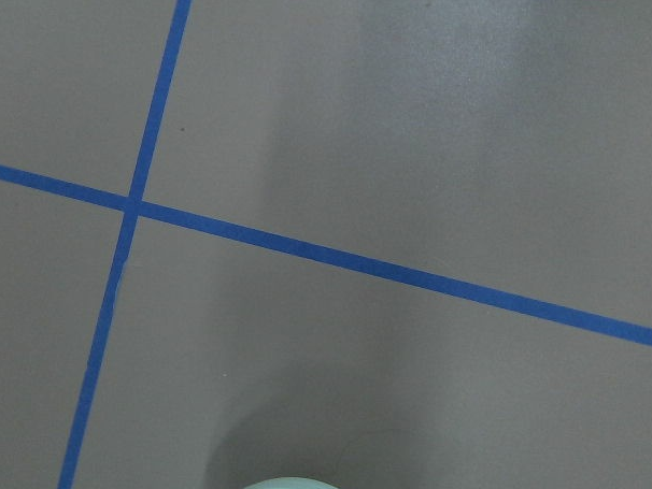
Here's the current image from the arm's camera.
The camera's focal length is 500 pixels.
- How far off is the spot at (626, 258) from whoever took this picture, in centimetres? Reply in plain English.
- The depth of the spot at (626, 258) is 29.1 cm.
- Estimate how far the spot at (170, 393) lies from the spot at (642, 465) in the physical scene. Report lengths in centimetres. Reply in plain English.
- The real-world distance between the spot at (642, 465) and the spot at (170, 393) is approximately 29.0 cm.
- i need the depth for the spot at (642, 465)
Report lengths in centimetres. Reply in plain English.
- From the viewpoint of this photo, the spot at (642, 465) is 28.9 cm away.
